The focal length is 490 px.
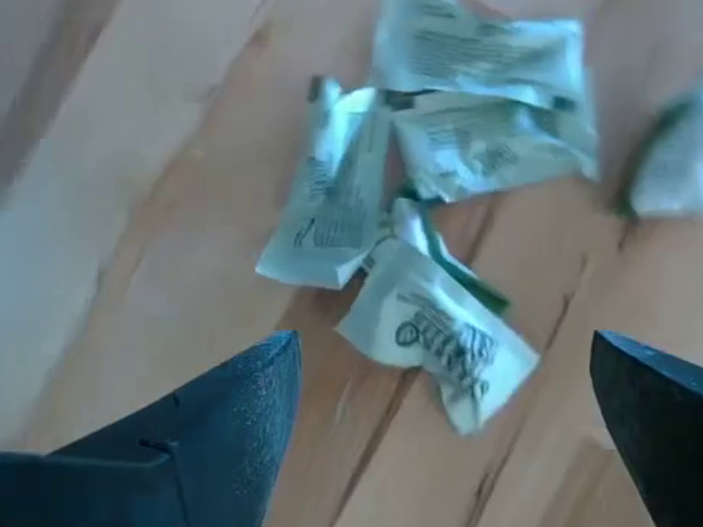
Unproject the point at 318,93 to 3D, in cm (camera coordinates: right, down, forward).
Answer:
(-0.9, -4.7, 13.7)

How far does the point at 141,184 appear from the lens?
0.15 meters

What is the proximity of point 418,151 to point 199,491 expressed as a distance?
0.10 metres

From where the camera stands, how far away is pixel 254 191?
14.8cm

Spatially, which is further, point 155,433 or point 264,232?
point 264,232

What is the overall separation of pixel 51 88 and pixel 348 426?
0.437ft

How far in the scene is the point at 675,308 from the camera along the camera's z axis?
0.14 meters

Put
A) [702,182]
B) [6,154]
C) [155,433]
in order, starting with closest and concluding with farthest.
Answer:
[155,433], [702,182], [6,154]

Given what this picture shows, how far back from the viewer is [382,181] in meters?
0.14

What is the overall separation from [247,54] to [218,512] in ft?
0.41

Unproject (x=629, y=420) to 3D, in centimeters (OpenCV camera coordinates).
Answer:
(5.2, 3.0, 8.6)

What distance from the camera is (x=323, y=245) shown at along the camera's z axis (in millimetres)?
140

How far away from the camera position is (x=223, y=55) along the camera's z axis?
0.489 feet

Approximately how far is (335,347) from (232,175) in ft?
0.20

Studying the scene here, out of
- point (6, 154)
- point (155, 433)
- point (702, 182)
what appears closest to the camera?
point (155, 433)

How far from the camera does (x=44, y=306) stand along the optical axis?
0.15 meters

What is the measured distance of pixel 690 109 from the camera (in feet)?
0.41

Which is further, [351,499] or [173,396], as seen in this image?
[351,499]

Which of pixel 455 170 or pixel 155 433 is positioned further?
pixel 455 170

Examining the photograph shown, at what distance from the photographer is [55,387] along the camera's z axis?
0.15 m

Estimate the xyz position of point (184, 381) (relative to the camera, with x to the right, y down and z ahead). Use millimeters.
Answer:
(-49, 35, 149)

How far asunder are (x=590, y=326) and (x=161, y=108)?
14.5cm

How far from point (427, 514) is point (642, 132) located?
0.440 ft
